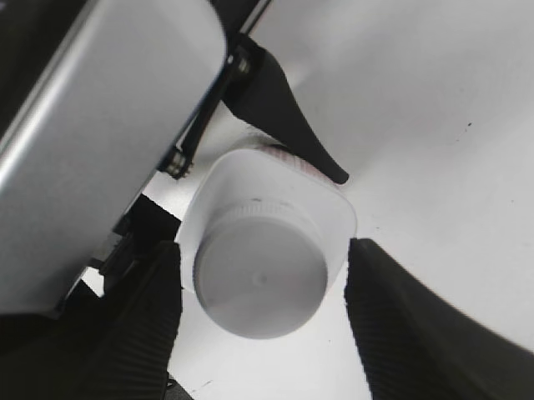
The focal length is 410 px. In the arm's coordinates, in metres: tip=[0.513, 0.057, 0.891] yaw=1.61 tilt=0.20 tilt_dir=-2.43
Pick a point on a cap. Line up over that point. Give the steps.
Cap: pixel (258, 280)
Going straight down, the gripper lands at: (264, 270)
Offset right in the picture ≈ -0.002 m
Offset up in the picture ≈ -0.003 m
Picture right, in the arm's axes = (cos(yaw), sin(yaw)) = (cos(1.61), sin(1.61)) = (-0.039, 0.999)
Picture up, in the arm's axes = (-sin(yaw), cos(yaw)) = (-0.999, -0.039)
Move = offset right × picture right + offset up × picture up = -0.002 × (-0.039, 0.999) + (-0.003) × (-0.999, -0.039) = (0.003, -0.002) m
Target = tip + move = (0.513, 0.057) + (0.003, -0.002) = (0.516, 0.055) m
Length of the move = √(0.003² + (-0.002)²) = 0.004 m
Already lined up (within 0.02 m)? 0.004 < 0.02, so yes
